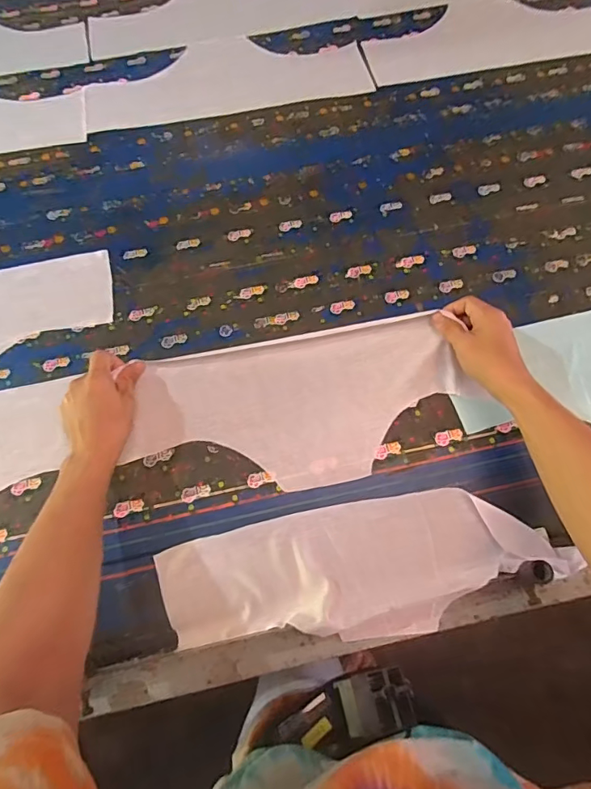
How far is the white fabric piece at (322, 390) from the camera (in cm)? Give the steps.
Edges: (122, 458), (478, 392)
Real size ≈ 42.9 cm
Size in the image = sqrt((478 - 122)^2 + (458 - 392)^2) = 362 px
Focal length ≈ 470 px
Distance = focal length * real size / size in the image = 470 * 42.9 / 362 = 55.7 cm
